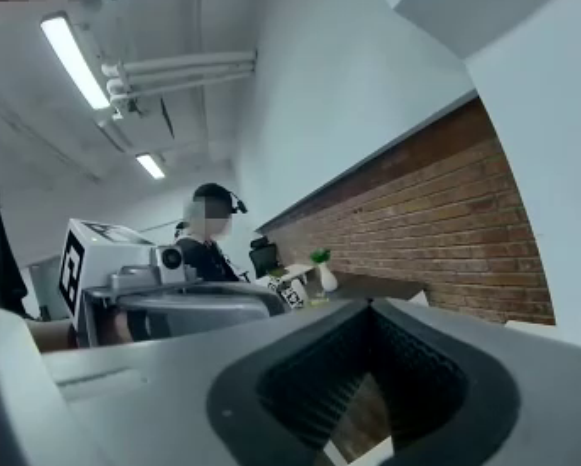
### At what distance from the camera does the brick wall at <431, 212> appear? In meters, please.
about 0.94 meters

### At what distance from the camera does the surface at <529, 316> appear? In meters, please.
about 0.65 meters

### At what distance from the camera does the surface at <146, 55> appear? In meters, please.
about 2.10 meters

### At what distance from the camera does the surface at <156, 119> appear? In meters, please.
about 3.18 meters

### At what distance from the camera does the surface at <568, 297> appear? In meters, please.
about 0.37 meters

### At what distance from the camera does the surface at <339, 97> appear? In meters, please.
about 1.04 meters

